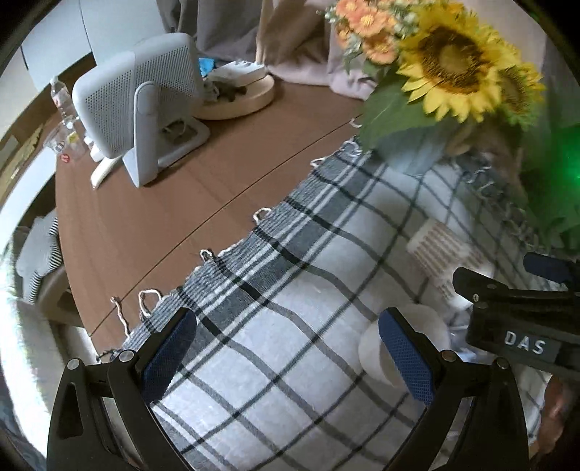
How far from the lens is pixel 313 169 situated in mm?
282

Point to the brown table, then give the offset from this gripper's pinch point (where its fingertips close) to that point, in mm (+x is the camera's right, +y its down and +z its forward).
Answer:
[181,203], offset (-133, -88, 127)

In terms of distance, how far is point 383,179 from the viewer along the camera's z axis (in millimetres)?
278

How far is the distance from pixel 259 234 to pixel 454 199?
30.0 cm

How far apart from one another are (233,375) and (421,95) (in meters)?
0.293

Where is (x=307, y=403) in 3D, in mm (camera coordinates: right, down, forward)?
(19, 146, 168)

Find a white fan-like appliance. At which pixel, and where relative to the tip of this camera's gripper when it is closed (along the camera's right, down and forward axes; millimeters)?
(141, 105), offset (-156, -185, 35)

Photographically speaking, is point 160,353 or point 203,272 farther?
point 203,272

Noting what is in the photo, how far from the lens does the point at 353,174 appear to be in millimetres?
277

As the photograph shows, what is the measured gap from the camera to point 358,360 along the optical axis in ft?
0.611

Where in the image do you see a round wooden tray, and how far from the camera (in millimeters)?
(239, 98), 310 millimeters

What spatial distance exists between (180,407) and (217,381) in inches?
2.10

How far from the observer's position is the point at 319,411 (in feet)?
0.540

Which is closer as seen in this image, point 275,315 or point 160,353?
point 160,353

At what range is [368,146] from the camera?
8.13 inches

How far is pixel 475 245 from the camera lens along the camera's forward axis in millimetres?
242

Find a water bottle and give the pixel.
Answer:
[62,98]

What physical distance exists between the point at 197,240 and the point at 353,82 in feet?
1.449

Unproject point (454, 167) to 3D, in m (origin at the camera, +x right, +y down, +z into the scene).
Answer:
(0.301, -0.140, 0.301)

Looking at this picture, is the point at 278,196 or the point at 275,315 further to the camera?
the point at 278,196

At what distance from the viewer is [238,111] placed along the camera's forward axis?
0.318 m
